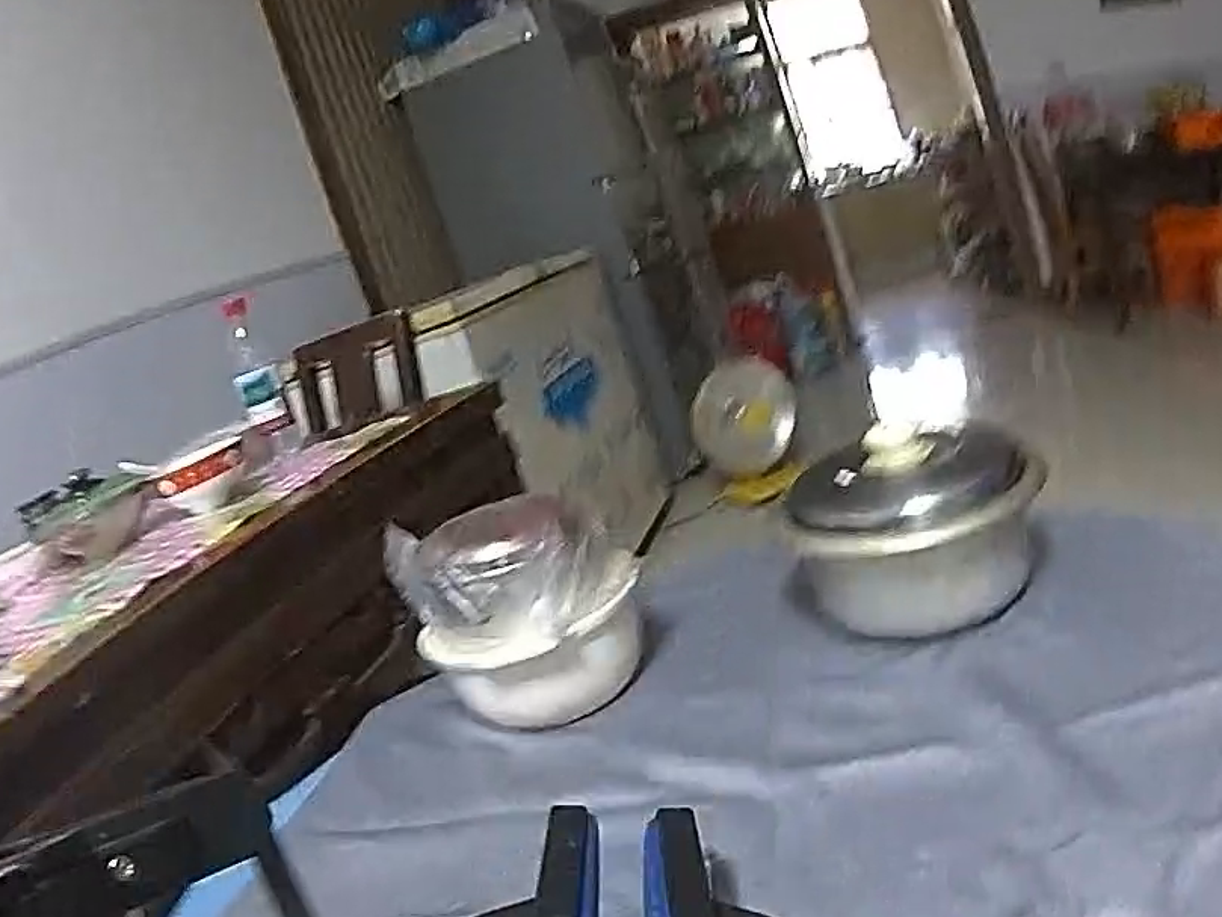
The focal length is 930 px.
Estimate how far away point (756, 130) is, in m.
4.346
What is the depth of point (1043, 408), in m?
2.883
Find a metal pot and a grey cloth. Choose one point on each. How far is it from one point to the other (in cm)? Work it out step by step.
Metal pot: pixel (907, 529), depth ≈ 61.5 cm
Grey cloth: pixel (1133, 822), depth ≈ 42.0 cm
Difference in the image plane ≈ 17.7 cm
Depth difference = 61.5 − 42.0 = 19.5 cm
Distance = √(difference in the image plane² + depth difference²) = √(17.7² + 19.5²) = 26.3 cm
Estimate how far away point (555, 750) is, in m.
0.683
